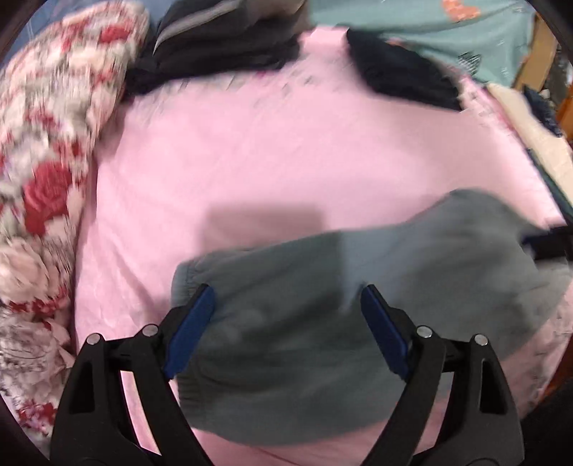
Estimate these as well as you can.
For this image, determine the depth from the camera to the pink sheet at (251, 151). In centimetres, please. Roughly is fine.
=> It's 21 centimetres away.
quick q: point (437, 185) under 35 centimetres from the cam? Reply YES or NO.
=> YES.
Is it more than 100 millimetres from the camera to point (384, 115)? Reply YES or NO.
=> YES.
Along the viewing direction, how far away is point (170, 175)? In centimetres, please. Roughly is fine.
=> I'd say 19 centimetres.
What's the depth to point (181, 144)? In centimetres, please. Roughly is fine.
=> It's roughly 21 centimetres from the lens.
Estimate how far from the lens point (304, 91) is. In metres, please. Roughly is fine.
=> Approximately 0.26 metres.
